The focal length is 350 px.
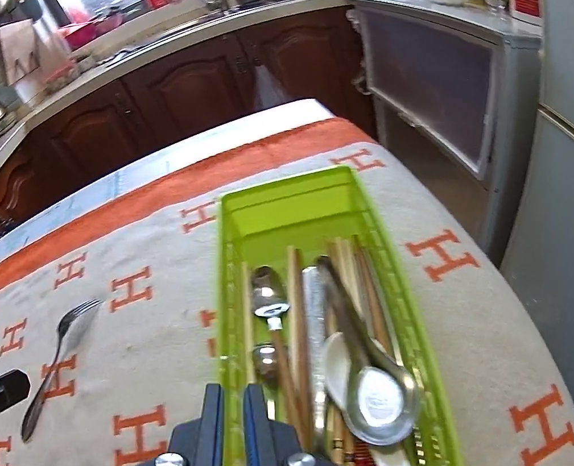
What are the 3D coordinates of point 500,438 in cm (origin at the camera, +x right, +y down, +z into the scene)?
(13.5, 11.0, 15.2)

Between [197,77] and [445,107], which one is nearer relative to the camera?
[445,107]

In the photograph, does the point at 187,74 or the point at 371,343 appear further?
the point at 187,74

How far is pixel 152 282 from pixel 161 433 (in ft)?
0.485

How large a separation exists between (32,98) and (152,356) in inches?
50.43

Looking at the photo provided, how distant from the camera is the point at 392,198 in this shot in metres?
0.319

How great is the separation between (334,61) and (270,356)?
106.6cm

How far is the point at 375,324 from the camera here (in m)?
0.222

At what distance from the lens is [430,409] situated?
15.4cm

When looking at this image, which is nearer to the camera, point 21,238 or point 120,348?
point 120,348

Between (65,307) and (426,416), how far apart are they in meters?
0.348

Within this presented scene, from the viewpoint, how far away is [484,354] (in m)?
0.195

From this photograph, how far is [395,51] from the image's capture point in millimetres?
825

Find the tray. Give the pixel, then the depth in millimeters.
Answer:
(287, 184), 297 millimeters

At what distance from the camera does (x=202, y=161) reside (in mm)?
447

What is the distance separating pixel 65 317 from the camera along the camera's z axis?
29.3cm

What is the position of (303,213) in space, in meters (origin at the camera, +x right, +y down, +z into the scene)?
(0.015, -0.017, 0.312)

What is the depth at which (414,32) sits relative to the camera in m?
0.693

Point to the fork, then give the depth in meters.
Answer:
[63, 327], 0.284 meters
